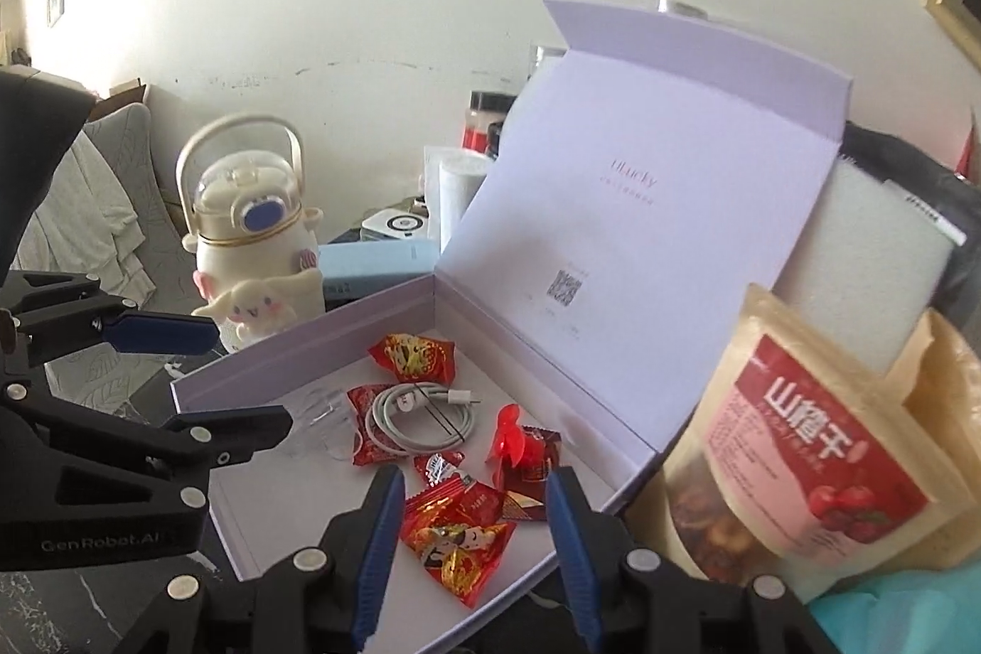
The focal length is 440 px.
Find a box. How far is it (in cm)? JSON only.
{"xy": [660, 172], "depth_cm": 24.0}
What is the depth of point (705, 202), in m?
0.222
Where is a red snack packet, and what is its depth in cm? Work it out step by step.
Position in the image: (414, 358)
Edge pixels: (371, 355), (454, 361)
Span in the image = sqrt((454 - 371)^2 + (361 - 355)^2) = 83 px
Real span: about 6.4 cm
Distance = focal length * real span / span in the image = 440 * 6.4 / 83 = 33.9 cm
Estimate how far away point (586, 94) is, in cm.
27.5
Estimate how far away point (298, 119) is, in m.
0.600
